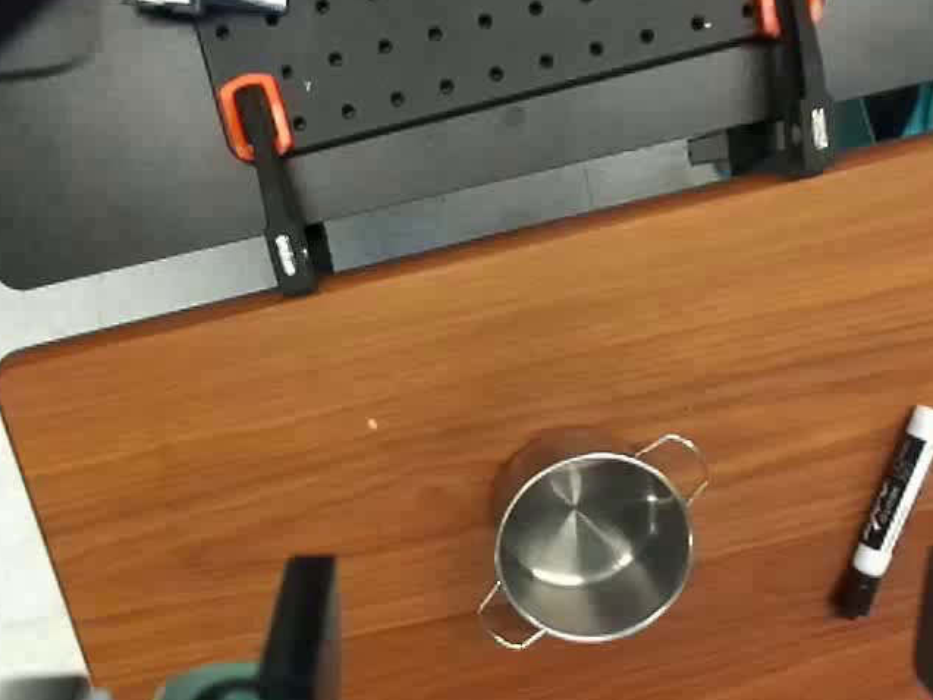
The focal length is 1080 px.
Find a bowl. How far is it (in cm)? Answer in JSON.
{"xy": [594, 545], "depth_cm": 57.8}
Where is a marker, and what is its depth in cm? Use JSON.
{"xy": [895, 508], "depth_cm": 58.2}
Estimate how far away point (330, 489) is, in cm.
58.0
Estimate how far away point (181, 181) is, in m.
0.558
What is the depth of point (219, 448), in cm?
57.4
